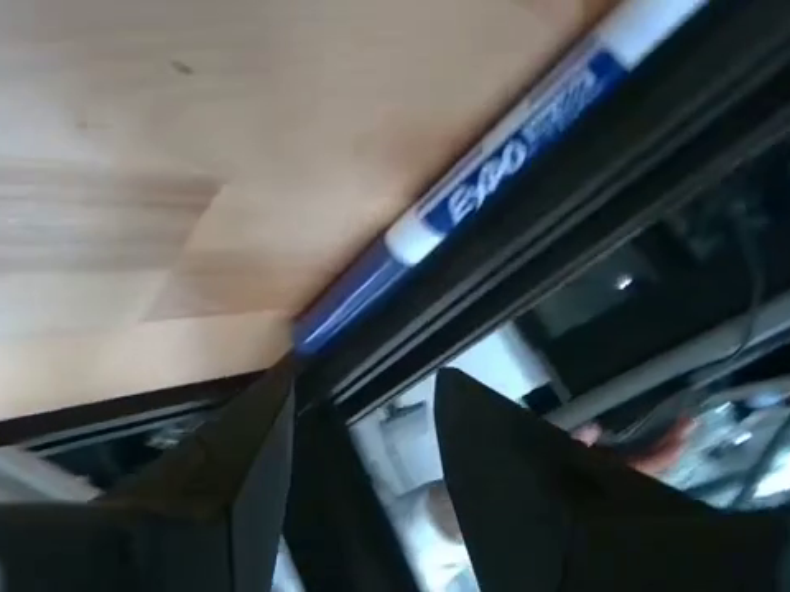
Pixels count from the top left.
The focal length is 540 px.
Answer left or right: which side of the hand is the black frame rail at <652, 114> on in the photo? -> right
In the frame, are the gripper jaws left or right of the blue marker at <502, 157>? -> left
